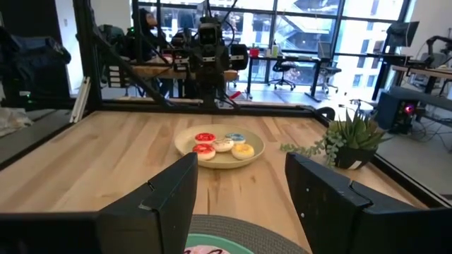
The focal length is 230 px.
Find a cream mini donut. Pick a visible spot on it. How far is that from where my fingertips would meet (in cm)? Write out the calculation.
Where the fingertips would meet: pixel (246, 164), depth ~ 10.9 cm
Cream mini donut: pixel (223, 144), depth ~ 48.8 cm
Forward = object depth - fingertip depth = 48.8 - 10.9 = 37.9 cm
Right of the fingertips ~ -1.3 cm
Down from the fingertips ~ 2.3 cm
Straight-line distance = sqrt(forward**2 + right**2 + down**2) = sqrt(37.9**2 + (-1.3)**2 + 2.3**2) = 38.0 cm
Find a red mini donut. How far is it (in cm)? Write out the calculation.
Location: (205, 137)
Opposite edges: (195, 138), (215, 138)
Span in the image = 215 - 195 = 20 px
Real span ~ 4.6 cm
Depth = focal length * real span / span in the image = 230 * 4.6 / 20 = 52.9 cm
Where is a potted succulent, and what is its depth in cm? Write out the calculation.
Location: (352, 138)
Opposite edges: (327, 129), (346, 168)
Span in the image = sqrt((346 - 327)**2 + (168 - 129)**2) = 43 px
Real span ~ 8.7 cm
Depth = focal length * real span / span in the image = 230 * 8.7 / 43 = 46.5 cm
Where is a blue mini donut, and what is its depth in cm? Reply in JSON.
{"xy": [239, 140], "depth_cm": 52.6}
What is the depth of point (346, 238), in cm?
6.4
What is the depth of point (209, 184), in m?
0.399
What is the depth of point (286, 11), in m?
4.298
